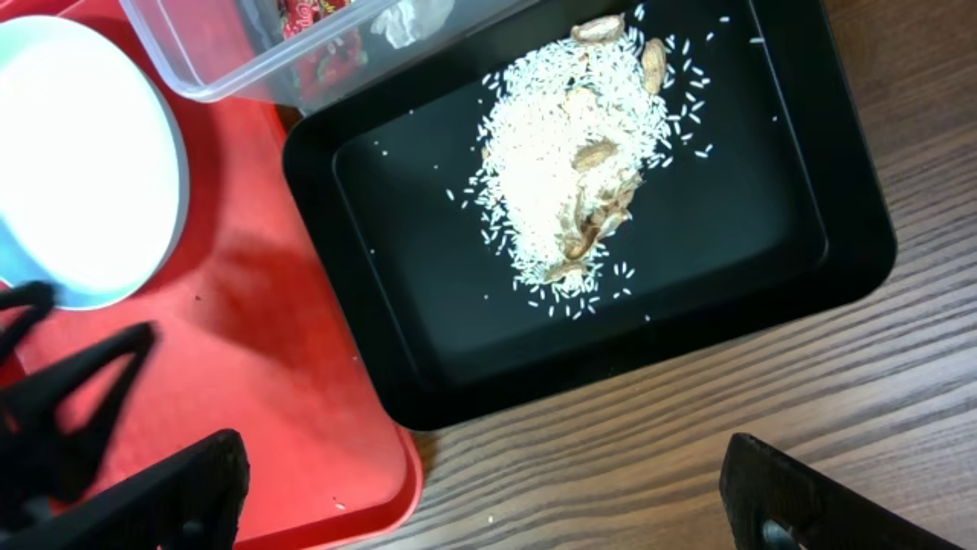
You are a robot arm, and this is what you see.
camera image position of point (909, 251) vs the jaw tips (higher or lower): Higher
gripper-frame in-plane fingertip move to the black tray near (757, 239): Right by 14.8 cm; down by 2.3 cm
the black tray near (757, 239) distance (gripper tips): 23.5 cm
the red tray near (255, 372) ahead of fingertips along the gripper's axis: 20.6 cm
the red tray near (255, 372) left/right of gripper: Left
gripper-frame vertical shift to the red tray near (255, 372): Down by 13.0 cm
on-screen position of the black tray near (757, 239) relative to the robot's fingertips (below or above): Above
